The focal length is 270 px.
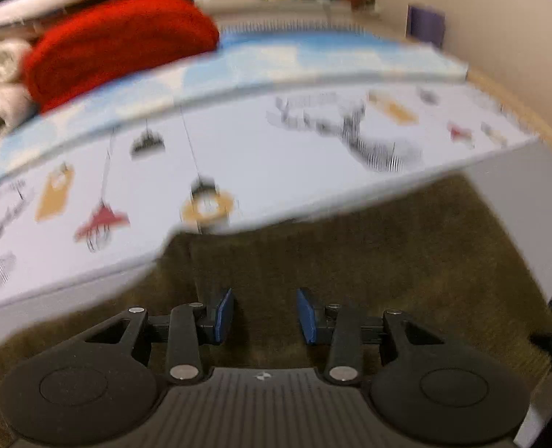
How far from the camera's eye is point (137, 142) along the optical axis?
384 millimetres

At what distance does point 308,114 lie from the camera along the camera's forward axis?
1.397 ft

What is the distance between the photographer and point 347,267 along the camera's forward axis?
0.185 meters

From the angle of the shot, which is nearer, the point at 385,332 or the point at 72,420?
the point at 72,420

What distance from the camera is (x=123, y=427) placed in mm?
36

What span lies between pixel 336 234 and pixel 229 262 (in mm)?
78

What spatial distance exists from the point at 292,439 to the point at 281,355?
0.116 m

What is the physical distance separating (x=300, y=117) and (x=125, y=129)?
12.35 inches

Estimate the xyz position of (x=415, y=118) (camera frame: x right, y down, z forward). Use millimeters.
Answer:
(263, -196, 433)

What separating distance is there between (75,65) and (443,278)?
864mm

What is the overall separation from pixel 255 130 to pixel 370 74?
40.4 cm

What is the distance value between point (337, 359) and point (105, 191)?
35.2 cm

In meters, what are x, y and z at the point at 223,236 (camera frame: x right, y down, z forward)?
(-0.037, 0.009, 0.191)

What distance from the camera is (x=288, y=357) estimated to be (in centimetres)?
14.8

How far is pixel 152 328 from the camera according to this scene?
0.292 ft

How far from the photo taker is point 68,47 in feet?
1.391

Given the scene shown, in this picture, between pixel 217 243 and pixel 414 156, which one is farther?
pixel 414 156

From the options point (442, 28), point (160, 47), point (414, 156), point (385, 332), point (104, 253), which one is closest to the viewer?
point (385, 332)

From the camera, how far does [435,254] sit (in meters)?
0.197

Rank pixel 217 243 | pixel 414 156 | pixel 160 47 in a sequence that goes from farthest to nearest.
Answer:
pixel 160 47
pixel 414 156
pixel 217 243

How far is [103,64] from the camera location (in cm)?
52.7

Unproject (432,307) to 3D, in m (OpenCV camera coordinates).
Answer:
(0.119, 0.062, 0.174)

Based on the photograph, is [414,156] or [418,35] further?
[418,35]
